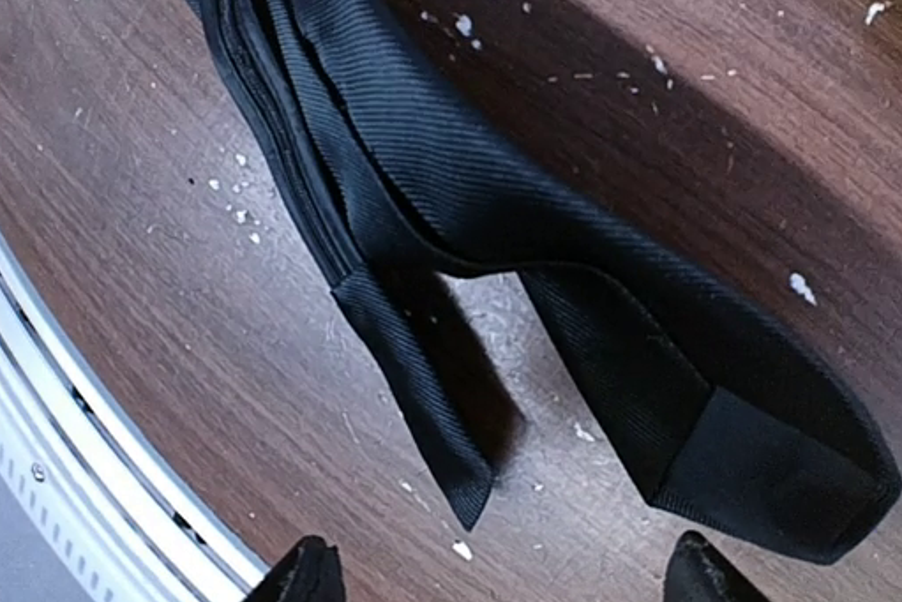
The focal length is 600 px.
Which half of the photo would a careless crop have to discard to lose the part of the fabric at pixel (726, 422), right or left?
right

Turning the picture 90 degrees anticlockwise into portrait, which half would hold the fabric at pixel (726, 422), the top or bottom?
top

